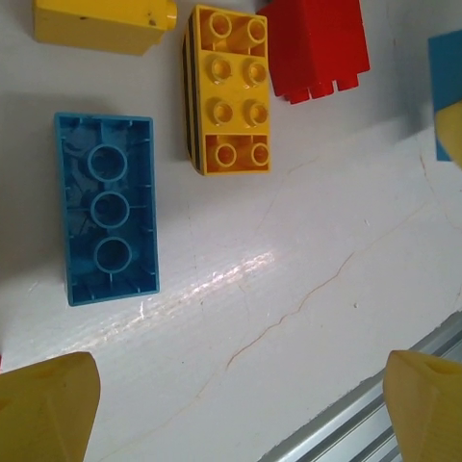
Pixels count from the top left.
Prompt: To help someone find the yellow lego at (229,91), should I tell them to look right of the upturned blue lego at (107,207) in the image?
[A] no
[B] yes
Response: [B]

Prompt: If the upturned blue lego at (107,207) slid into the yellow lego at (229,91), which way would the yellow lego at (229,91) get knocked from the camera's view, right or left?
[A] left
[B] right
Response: [B]

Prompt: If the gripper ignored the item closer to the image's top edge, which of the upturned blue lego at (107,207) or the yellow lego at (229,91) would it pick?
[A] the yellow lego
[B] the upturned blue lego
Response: [B]

